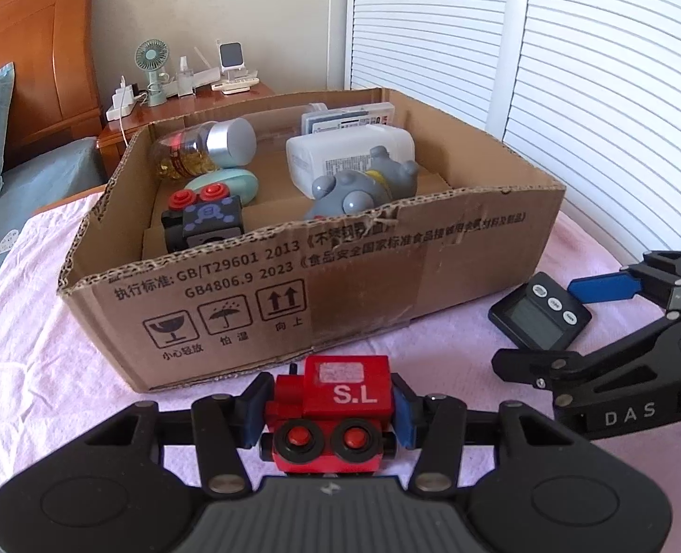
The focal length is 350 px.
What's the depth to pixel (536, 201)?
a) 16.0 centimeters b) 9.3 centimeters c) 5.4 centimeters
a
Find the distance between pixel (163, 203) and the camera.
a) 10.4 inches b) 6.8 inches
a
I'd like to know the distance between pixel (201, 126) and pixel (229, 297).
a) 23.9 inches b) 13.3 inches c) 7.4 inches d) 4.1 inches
c
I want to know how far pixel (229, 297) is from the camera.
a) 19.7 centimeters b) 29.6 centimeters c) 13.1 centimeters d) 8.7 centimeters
c
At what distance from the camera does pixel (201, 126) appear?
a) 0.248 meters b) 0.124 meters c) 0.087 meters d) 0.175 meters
a
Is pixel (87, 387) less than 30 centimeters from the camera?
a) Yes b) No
a
